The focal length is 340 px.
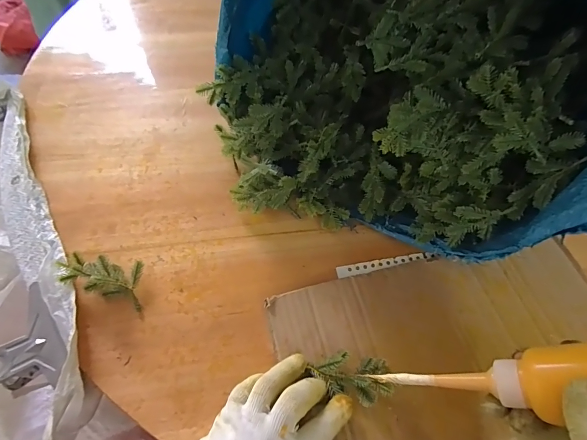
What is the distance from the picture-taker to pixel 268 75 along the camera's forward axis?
422mm

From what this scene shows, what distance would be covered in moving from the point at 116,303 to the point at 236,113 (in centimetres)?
24.6

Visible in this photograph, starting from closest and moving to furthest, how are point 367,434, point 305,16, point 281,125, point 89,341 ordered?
point 367,434 < point 89,341 < point 281,125 < point 305,16

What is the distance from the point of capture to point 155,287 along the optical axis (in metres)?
0.34

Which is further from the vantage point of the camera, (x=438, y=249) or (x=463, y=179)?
(x=438, y=249)

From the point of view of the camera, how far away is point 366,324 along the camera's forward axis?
32.5 cm

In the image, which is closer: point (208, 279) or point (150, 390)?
point (150, 390)

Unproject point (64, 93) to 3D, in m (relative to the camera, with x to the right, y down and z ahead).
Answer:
(-0.328, -0.181, 0.487)

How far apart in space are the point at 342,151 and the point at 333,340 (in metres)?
0.20

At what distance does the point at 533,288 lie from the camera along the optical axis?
35.0 cm

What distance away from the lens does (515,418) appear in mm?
230

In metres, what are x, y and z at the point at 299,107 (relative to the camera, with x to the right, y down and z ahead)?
(0.007, -0.132, 0.400)

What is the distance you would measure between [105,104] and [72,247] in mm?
227

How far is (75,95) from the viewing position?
489 mm

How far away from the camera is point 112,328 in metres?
0.32

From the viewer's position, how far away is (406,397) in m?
0.29

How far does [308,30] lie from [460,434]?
17.36 inches

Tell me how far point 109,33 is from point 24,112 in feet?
0.85

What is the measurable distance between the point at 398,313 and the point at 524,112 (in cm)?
20.6

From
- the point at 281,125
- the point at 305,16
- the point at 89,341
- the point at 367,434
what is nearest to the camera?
the point at 367,434

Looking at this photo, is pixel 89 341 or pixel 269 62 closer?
pixel 89 341

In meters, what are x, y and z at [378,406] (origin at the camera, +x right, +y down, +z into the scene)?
(0.072, 0.160, 0.291)

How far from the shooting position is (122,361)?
1.012ft
